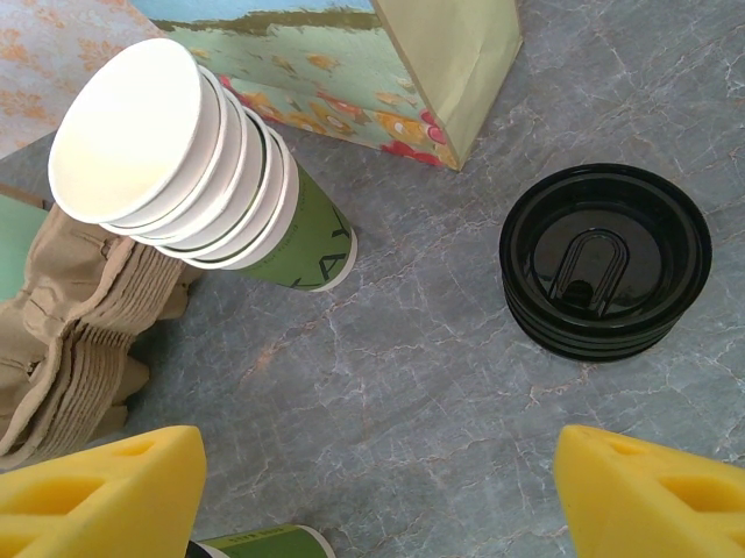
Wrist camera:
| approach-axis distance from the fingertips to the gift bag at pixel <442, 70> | 0.204 metres |
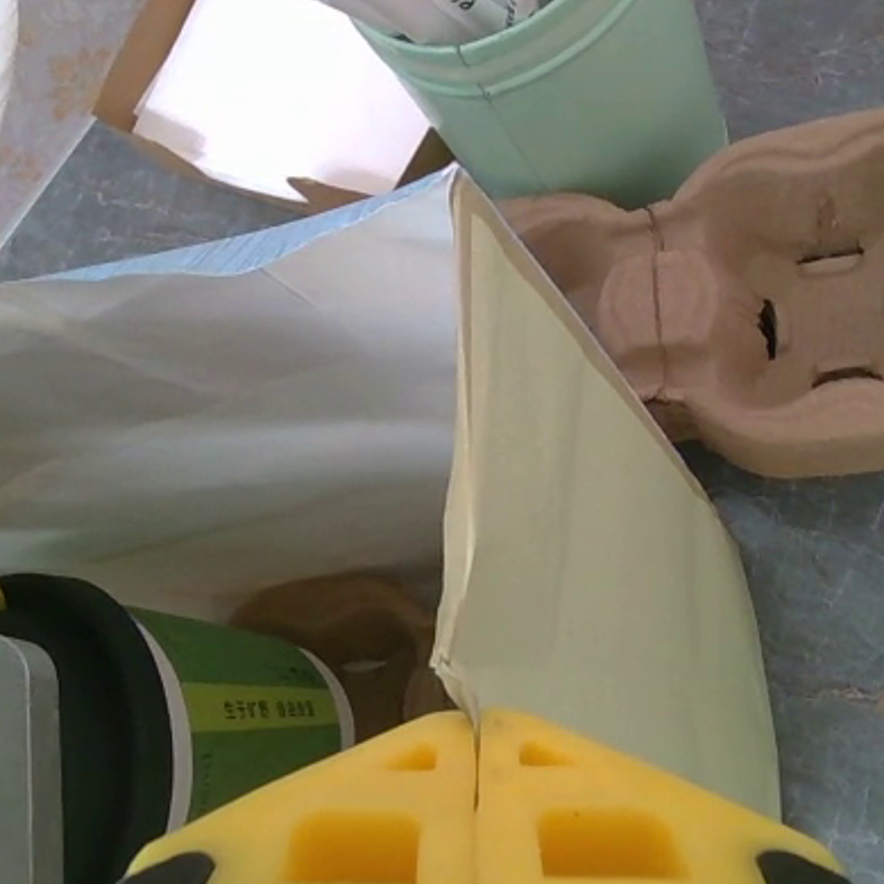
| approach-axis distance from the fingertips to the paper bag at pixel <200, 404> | 0.090 metres |
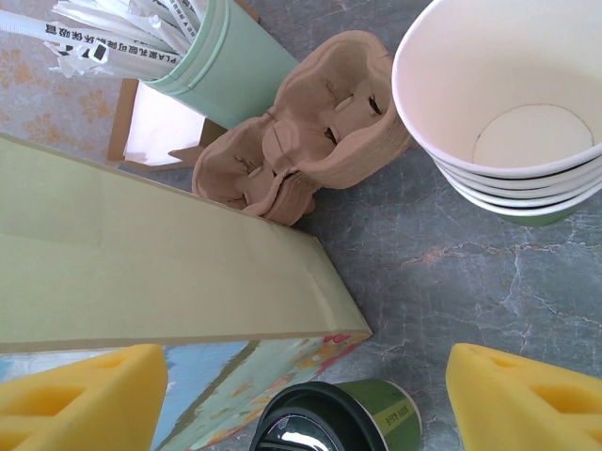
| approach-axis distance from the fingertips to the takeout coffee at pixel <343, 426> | 0.058 metres |
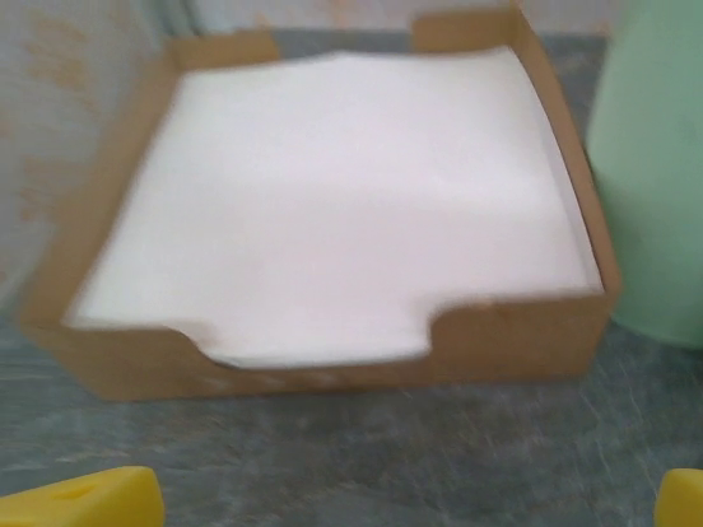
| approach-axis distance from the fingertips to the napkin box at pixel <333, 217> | 0.143 metres |
